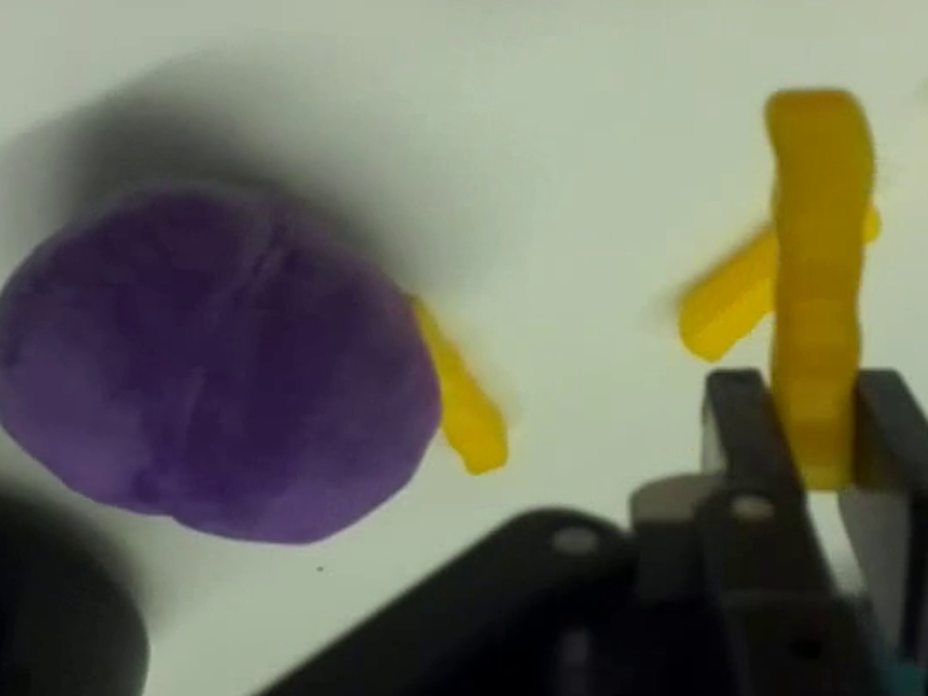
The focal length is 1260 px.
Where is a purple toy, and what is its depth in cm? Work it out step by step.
Pixel: (208, 372)
Edge pixels: (0, 295), (436, 420)
Apparent size = sqrt((436 - 0)**2 + (420 - 295)**2) = 454 px
True size ~ 8.5 cm
Depth = focal length * true size / apparent size = 1260 * 8.5 / 454 = 23.6 cm
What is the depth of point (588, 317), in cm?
30.3
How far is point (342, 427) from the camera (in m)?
0.240
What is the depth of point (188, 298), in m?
0.229
